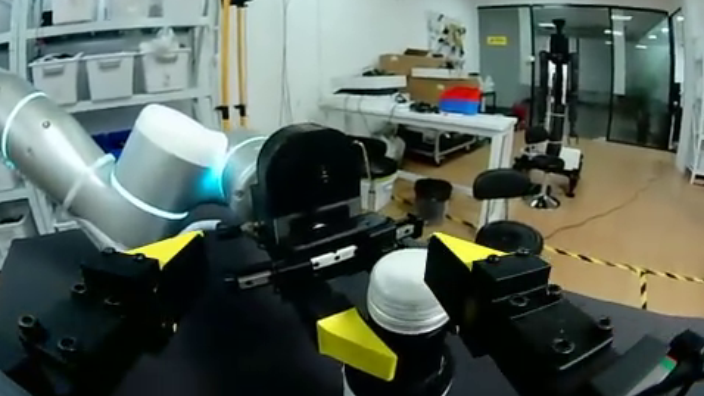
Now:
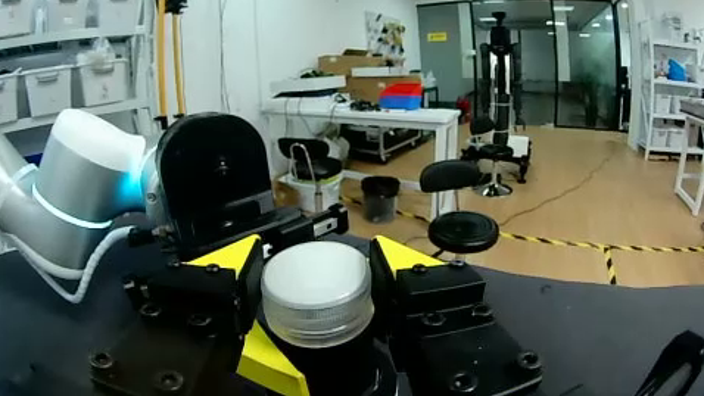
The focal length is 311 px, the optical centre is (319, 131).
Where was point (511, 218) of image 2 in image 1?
[556, 232]
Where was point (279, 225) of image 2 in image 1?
[367, 229]
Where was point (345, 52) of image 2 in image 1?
[406, 51]
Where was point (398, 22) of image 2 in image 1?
[459, 24]
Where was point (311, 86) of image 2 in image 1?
[372, 84]
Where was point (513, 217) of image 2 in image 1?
[558, 231]
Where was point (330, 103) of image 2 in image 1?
[390, 103]
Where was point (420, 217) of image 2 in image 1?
[468, 223]
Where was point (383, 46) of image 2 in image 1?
[444, 47]
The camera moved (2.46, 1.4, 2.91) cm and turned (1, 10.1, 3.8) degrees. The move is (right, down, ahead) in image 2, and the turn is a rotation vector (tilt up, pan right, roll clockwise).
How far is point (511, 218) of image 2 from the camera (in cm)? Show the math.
Same point in image 1: (556, 232)
Lens distortion: too large to triangulate
Depth ≈ 179.5 cm
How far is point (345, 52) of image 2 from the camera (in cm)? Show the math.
Same point in image 1: (406, 51)
Lens distortion: small
Corrected for the turn = (406, 51) rotated by (-1, -10.1, -3.8) degrees = (344, 56)
Disparity in y = 56 - 52 = 4 px, too small to triangulate
Depth ≈ 366.5 cm
